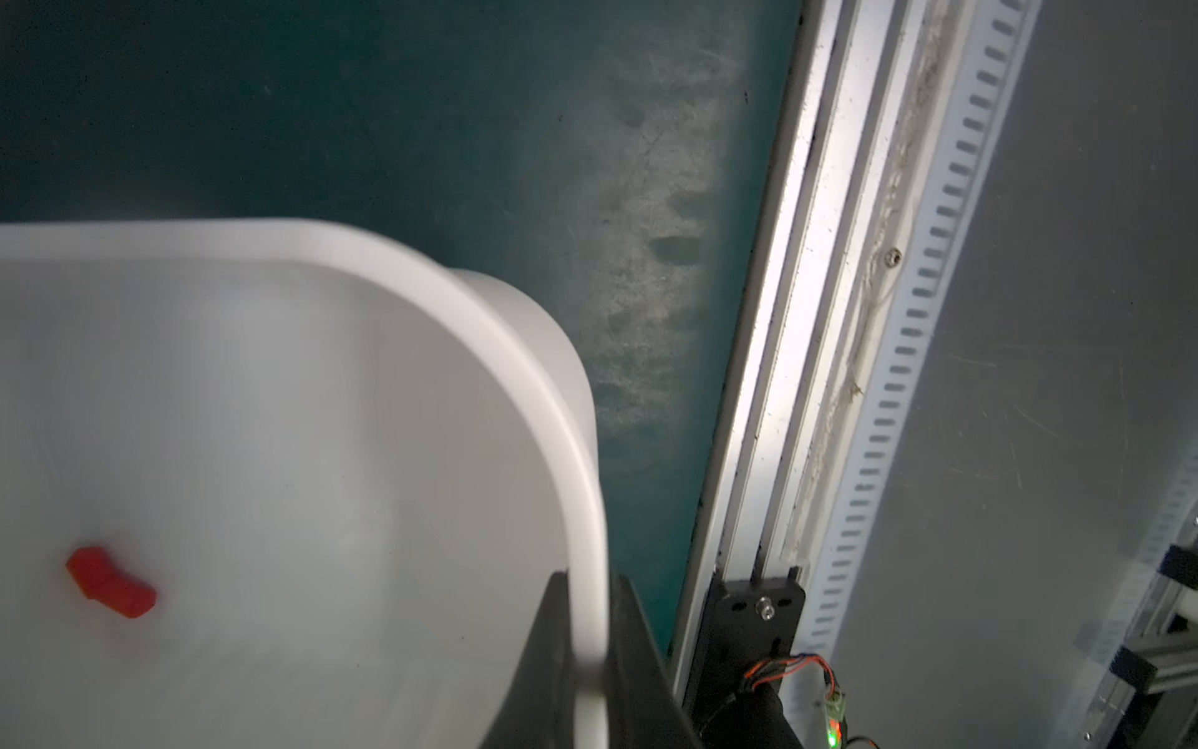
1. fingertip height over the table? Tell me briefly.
To bring its tips level with the table, the hand must descend 12.5 centimeters.
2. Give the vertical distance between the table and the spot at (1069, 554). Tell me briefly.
Measured up from the table, the spot at (1069, 554) is at 0.0 centimeters.
